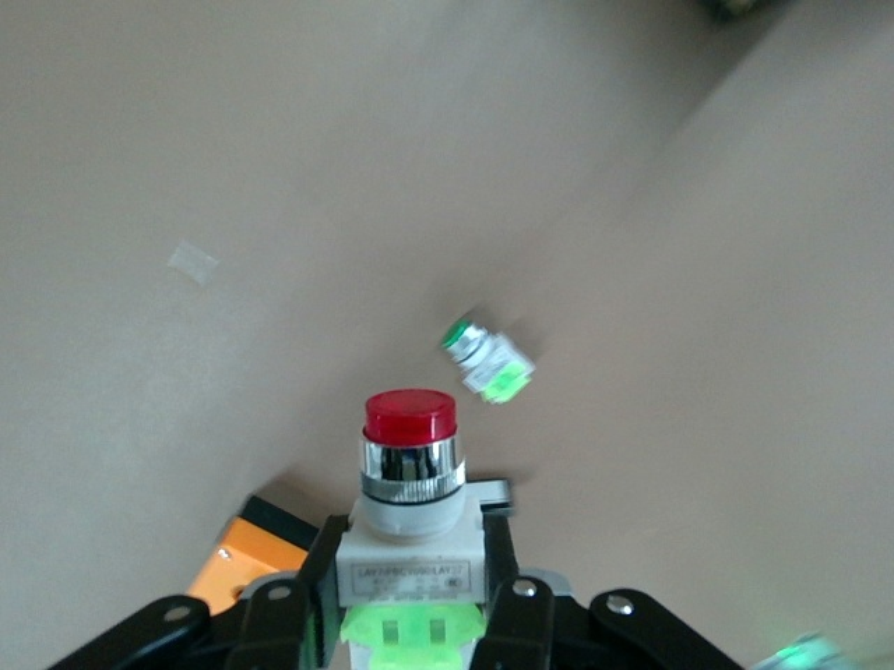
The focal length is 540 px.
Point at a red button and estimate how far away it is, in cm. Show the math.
Pixel: (408, 418)
Edges: (366, 418), (454, 418)
Size in pixels = 454 - 366 = 88 px
Actual size ≈ 2.3 cm
Depth = focal length · actual size / size in pixels = 540 · 2.3 / 88 = 14.1 cm
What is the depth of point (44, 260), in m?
0.380
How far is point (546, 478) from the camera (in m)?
0.455
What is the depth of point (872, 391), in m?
0.435
